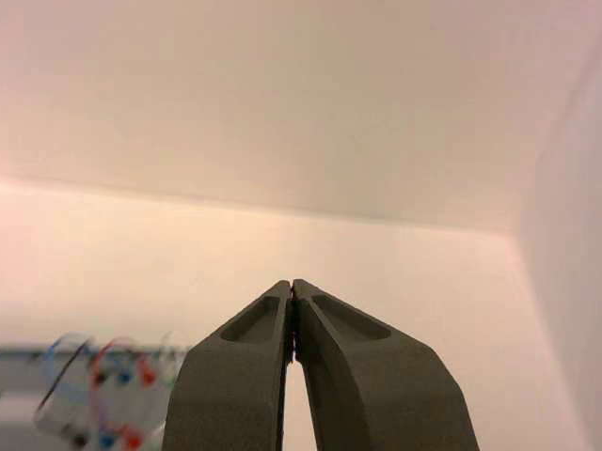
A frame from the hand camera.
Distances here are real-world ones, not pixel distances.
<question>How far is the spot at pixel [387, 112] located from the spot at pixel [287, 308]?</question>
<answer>0.481 m</answer>
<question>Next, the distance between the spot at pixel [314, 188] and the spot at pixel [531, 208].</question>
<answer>0.311 m</answer>
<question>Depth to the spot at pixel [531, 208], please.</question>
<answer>0.591 m</answer>
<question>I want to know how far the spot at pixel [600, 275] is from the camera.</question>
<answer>0.457 m</answer>
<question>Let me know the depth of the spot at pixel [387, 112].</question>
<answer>0.547 m</answer>
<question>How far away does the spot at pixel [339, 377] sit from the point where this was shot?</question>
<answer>0.083 m</answer>
